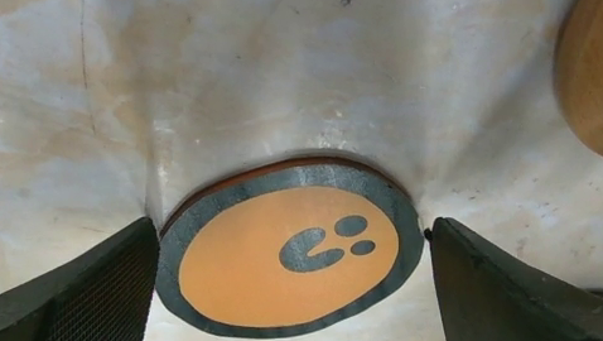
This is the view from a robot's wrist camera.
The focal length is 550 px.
**Between the spot at column 398, row 172 and the spot at column 543, row 62, which is at greater depth?**
the spot at column 398, row 172

**Can you tell if the spot at column 34, row 173 is more than 20 cm away from the camera? Answer yes or no.**
no

**From the spot at column 543, row 62, how far is the spot at column 34, row 173 (cm)?**
12.4 cm

